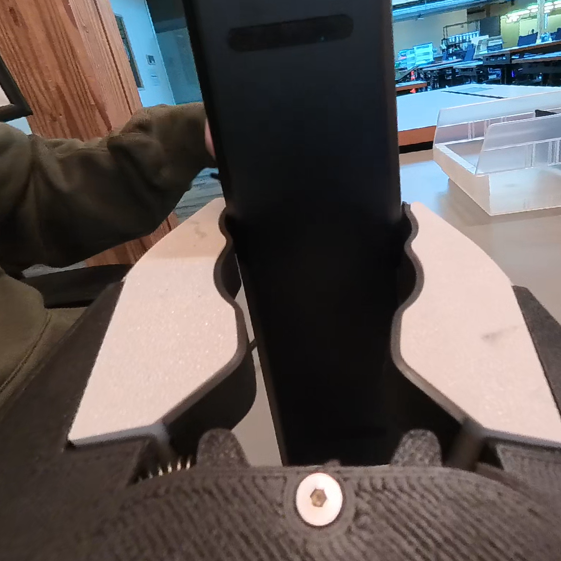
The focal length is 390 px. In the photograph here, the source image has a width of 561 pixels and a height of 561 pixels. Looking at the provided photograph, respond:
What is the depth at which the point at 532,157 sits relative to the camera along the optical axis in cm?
36.3

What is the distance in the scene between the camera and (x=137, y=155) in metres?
0.377

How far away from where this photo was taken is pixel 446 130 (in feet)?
1.761

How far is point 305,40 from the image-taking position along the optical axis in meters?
0.085

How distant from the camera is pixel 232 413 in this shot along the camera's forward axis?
0.259 ft

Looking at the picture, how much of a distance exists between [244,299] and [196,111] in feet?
0.619

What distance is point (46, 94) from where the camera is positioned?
2.584ft

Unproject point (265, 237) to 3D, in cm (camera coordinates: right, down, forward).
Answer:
(-0.4, -1.4, 11.1)

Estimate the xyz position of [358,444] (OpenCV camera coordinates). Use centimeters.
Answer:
(2.8, 5.4, 14.1)

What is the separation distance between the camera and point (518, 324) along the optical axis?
7.8cm

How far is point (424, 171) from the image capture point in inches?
24.34

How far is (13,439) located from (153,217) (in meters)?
0.381

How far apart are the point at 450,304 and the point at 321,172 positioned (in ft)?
0.153

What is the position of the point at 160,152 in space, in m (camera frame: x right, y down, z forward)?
(-0.115, -0.130, 0.381)

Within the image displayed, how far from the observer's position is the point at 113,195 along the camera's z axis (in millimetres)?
397
